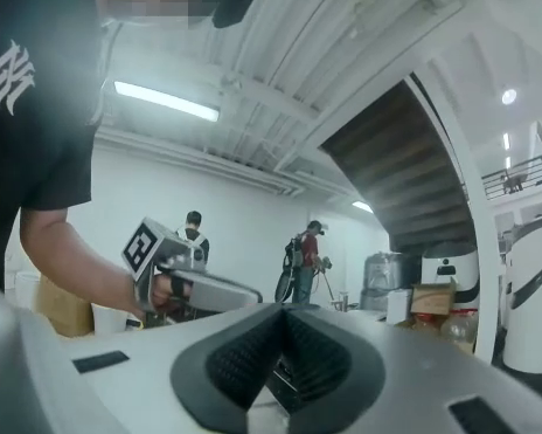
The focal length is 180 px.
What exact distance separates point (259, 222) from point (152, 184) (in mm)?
1850

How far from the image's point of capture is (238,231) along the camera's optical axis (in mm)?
2863

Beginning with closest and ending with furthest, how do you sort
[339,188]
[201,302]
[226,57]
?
[201,302] < [226,57] < [339,188]

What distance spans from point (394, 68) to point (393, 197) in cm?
159.2

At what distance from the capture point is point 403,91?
1208mm

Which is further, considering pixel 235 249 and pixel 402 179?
pixel 235 249

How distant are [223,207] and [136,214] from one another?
4.413 ft

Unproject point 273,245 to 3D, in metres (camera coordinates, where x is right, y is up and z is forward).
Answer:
(0.049, -0.489, 3.057)

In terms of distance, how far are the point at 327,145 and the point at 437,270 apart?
1860 mm

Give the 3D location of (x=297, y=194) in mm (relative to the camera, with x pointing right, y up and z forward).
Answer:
(524, 445, 3494)

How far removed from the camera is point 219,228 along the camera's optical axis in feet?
8.988

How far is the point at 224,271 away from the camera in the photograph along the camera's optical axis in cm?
262.4

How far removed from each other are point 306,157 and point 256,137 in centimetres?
74.4

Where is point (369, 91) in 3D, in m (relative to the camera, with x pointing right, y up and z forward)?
(0.878, 1.131, 1.264)

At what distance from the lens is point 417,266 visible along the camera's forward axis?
64.98 inches

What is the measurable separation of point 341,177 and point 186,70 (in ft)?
8.982

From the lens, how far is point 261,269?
9.406 ft

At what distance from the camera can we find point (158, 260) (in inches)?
7.65

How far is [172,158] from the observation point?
8.422 ft

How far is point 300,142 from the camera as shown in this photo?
2085 millimetres

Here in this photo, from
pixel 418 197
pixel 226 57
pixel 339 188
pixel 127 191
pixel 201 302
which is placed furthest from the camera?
pixel 339 188

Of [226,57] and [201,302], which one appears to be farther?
[226,57]

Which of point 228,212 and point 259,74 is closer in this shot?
point 259,74
